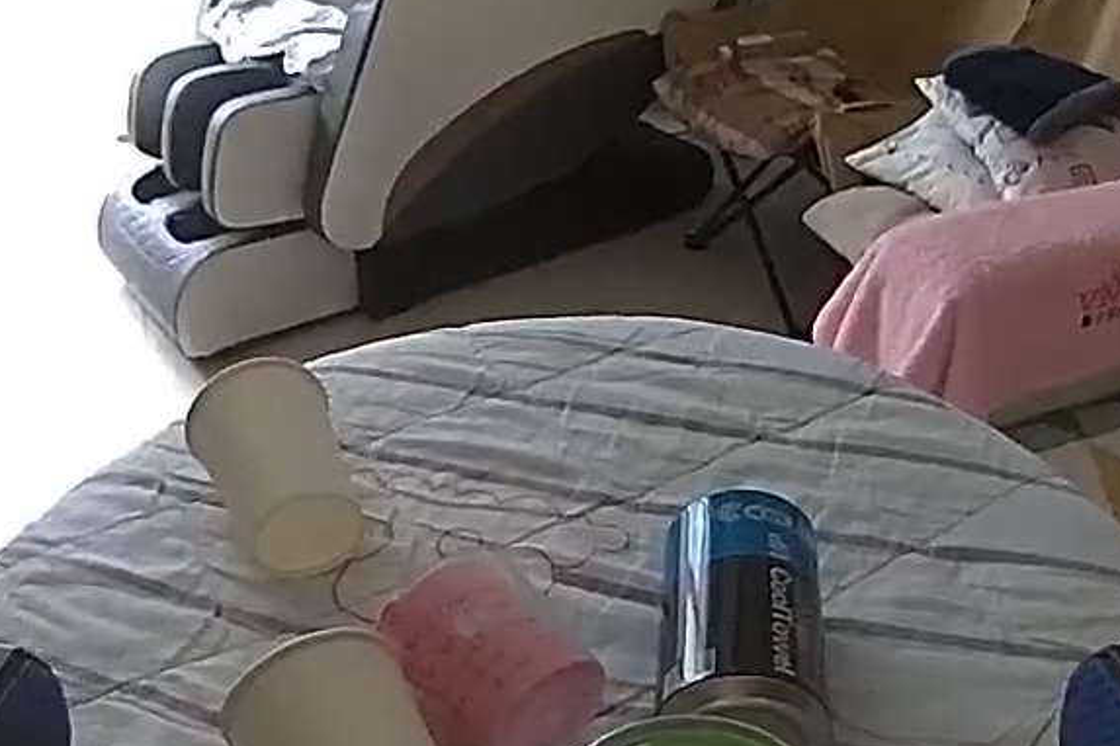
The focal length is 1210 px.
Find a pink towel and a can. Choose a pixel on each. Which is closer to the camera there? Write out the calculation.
Pink towel: pixel (990, 303), depth ≈ 106.2 cm
Can: pixel (739, 586), depth ≈ 43.4 cm
Compare the depths: 43.4 < 106.2
Answer: can
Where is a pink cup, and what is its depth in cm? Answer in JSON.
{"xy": [501, 682], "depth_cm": 41.3}
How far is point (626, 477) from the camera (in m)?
0.584
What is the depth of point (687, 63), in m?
2.123
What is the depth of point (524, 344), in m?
0.689
